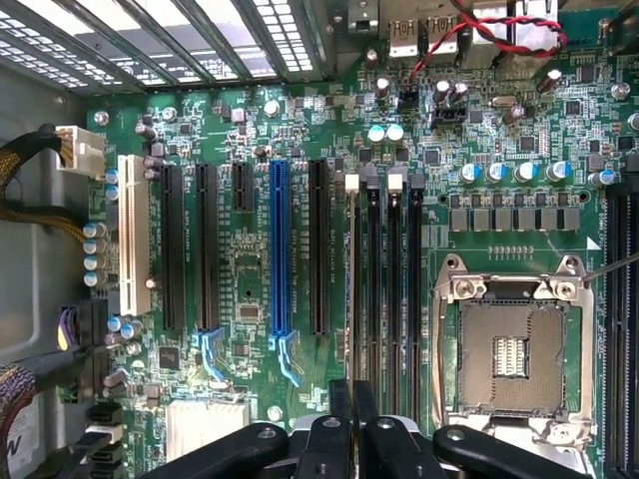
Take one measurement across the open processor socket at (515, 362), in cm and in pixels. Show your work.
Physical size ≈ 7.6 cm
Edge pixels: (433, 363), (591, 362)
Size in the image = √((591 - 433)² + (363 - 362)²) = 158 px
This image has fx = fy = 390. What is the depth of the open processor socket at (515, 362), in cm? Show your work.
Depth = focal length · physical size / size in the image = 390 · 7.6 / 158 = 18.8 cm
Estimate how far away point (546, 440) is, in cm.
19.0
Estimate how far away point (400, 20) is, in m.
0.183
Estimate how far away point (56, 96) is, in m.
0.213
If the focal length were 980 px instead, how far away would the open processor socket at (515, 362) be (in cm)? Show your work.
Depth = focal length · physical size / size in the image = 980 · 7.6 / 158 = 47.1 cm
